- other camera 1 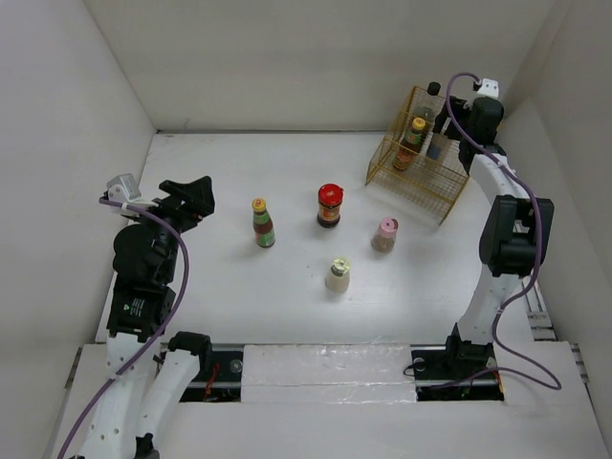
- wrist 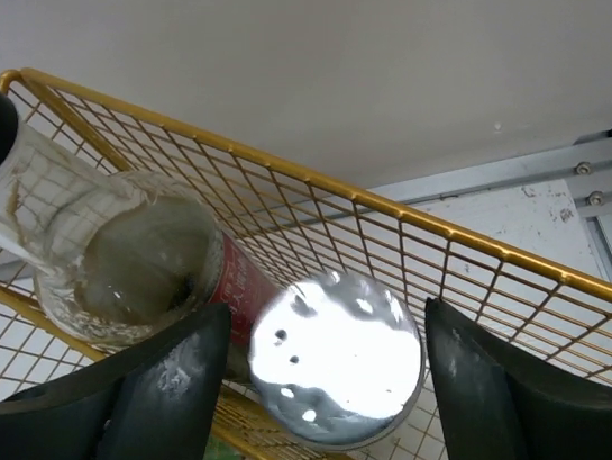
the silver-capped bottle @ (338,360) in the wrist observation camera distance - 14 cm.
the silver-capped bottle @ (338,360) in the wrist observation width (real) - 6 cm.
